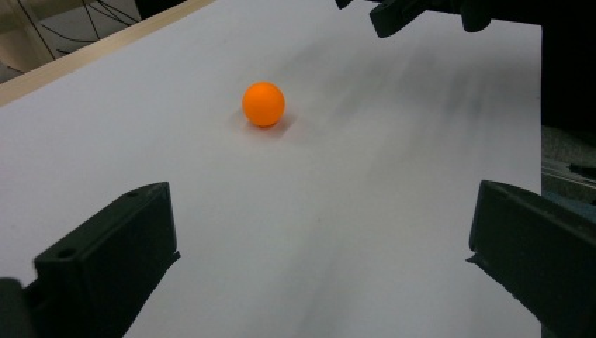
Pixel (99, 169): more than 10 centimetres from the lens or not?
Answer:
Yep
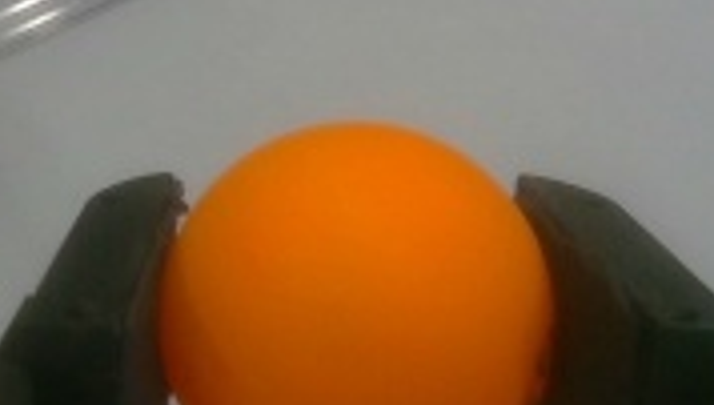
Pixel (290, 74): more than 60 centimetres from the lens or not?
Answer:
Nope
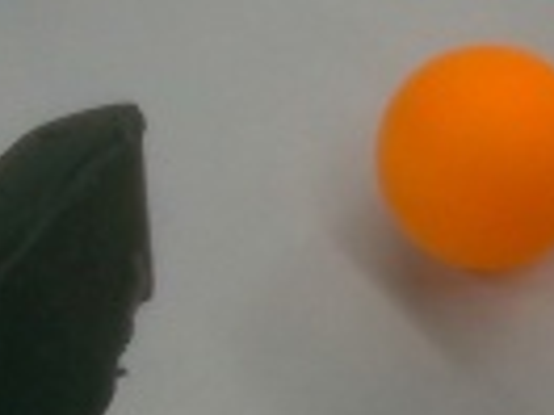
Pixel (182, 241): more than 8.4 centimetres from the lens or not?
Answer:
Yep
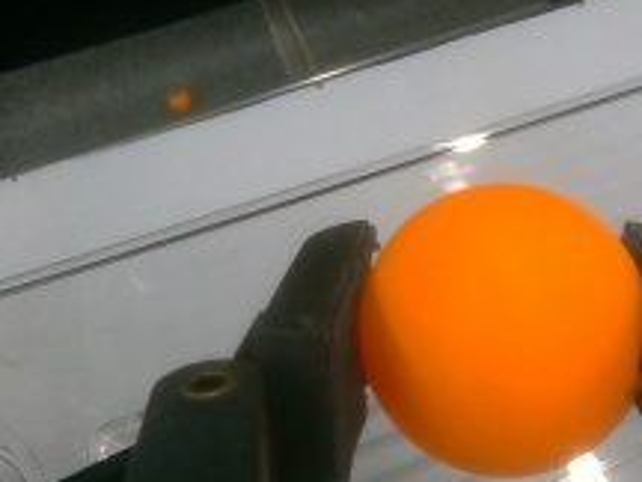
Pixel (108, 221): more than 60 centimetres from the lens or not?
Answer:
Nope
